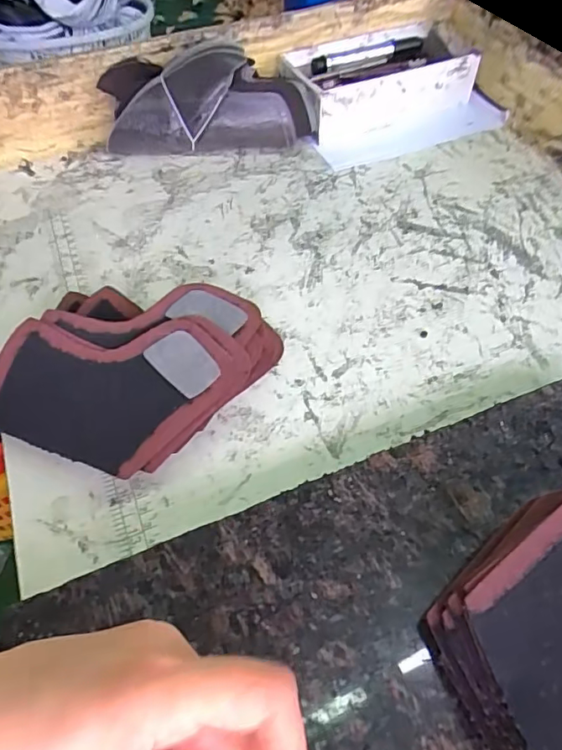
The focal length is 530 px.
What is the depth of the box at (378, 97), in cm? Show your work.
Edges: (280, 58), (506, 118)
Actual size ~ 24.5 cm
Size in pixels = sqrt((506 - 280)**2 + (118 - 58)**2) = 234 px
Distance = focal length * actual size / size in pixels = 530 * 24.5 / 234 = 55.5 cm
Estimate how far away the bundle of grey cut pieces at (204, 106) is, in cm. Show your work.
Edges: (107, 139), (311, 127)
Actual size ~ 20.1 cm
Size in pixels = sqrt((311 - 107)**2 + (139 - 127)**2) = 204 px
Distance = focal length * actual size / size in pixels = 530 * 20.1 / 204 = 52.2 cm
